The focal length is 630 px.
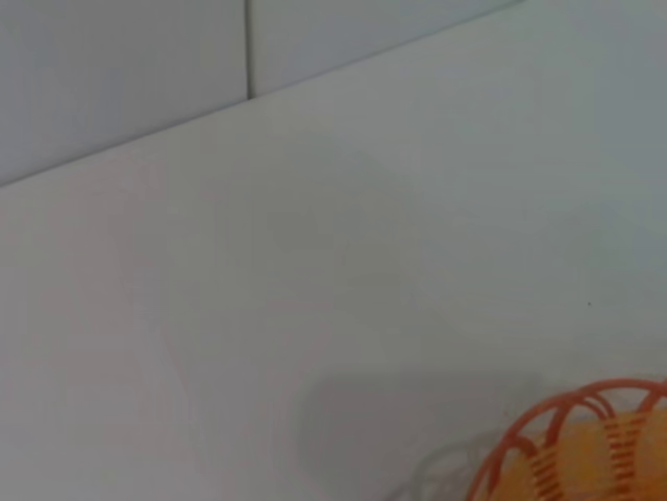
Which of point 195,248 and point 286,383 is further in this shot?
point 195,248

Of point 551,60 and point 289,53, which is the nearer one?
point 289,53

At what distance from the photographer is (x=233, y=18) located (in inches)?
12.33

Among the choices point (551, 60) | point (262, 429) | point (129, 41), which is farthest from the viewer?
point (551, 60)

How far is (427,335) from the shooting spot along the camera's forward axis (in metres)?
0.273

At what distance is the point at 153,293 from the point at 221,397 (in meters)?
0.060

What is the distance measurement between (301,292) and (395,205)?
0.074m

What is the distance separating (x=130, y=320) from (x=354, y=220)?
11.6 centimetres

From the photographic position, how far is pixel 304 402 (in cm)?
25.0

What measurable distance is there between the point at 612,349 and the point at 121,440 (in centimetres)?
20.3

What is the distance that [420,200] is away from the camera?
0.327 metres

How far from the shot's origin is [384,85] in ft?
1.276

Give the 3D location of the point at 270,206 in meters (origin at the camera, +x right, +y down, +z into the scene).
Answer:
(-0.028, -0.024, 0.319)

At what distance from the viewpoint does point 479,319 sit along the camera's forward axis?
0.280 m

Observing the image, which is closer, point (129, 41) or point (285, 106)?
point (129, 41)

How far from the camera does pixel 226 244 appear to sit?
0.301 m

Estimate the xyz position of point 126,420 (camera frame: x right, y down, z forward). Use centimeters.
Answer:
(-7.6, 6.3, 24.2)

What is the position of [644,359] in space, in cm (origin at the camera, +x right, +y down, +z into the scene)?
(13.4, 4.5, 27.1)

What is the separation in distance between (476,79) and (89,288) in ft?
0.858

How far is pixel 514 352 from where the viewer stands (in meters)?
0.270

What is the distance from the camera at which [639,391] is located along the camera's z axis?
259 millimetres

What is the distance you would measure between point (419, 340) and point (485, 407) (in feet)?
0.125

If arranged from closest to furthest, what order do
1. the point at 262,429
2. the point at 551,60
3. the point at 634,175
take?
the point at 262,429, the point at 634,175, the point at 551,60
